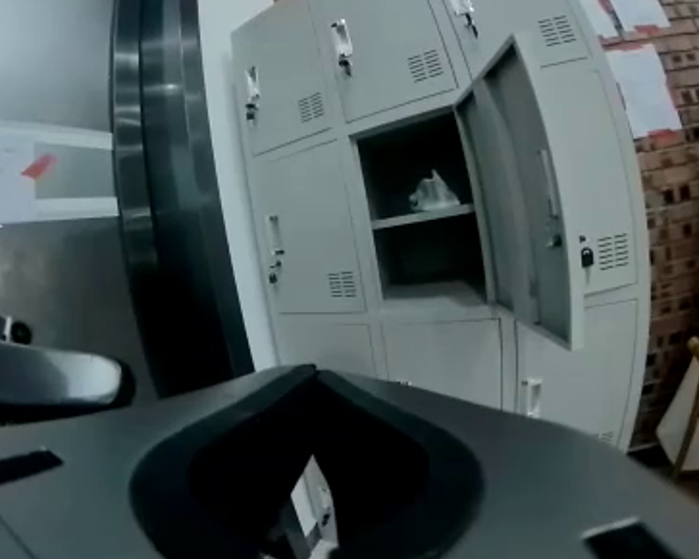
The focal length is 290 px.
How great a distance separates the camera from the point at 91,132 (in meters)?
0.53

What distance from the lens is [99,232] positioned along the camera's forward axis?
58.4cm

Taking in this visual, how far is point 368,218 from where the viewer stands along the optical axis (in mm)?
651

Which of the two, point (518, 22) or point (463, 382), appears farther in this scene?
point (463, 382)

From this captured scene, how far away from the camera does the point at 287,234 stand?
747 millimetres

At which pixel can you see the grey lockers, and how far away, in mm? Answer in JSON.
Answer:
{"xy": [418, 157], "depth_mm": 785}

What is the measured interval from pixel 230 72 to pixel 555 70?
89.5 cm

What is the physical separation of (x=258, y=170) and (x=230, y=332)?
1.450 feet

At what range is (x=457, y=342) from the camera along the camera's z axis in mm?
638

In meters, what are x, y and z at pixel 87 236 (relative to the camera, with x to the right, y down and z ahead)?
(-0.653, -0.082, 0.558)

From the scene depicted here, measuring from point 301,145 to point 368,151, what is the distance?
0.597 feet

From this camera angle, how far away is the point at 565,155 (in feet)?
0.97

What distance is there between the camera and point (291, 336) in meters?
0.82

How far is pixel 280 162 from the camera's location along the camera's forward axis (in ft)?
2.32

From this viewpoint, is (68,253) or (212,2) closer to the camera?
(68,253)

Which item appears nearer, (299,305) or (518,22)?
(518,22)

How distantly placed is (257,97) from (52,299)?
75.1cm

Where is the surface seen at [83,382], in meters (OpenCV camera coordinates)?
(-0.126, 0.056, 0.108)
